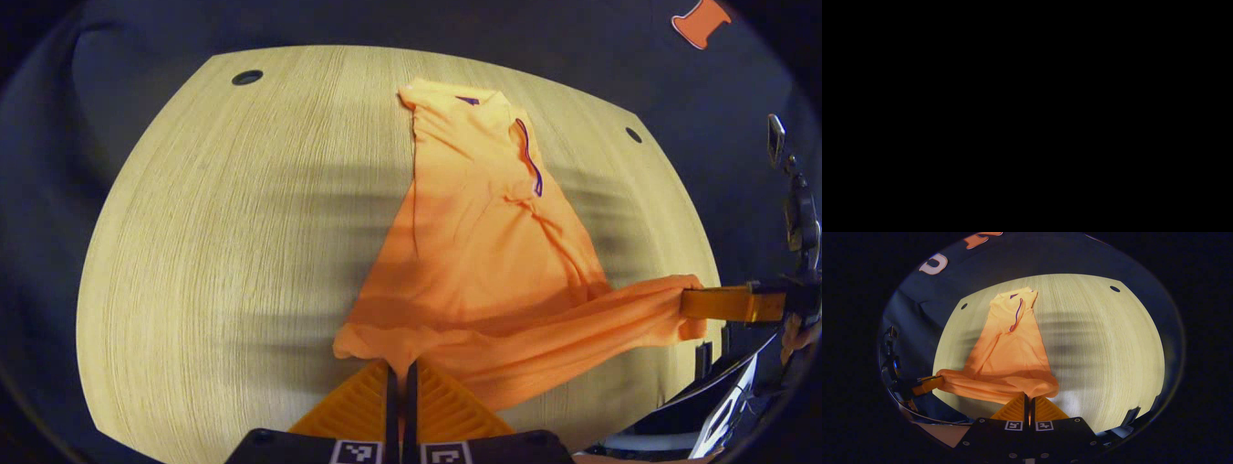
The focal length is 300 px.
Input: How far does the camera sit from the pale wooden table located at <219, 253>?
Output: Depth: 24.5 centimeters.
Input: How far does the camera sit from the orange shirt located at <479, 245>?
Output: Depth: 29.0 centimeters.
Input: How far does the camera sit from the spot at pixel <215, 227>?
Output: Depth: 25.7 centimeters.
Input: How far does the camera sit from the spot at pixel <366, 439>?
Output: Depth: 7.2 centimeters.
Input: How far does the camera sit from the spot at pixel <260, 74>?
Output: Depth: 41.2 centimeters.
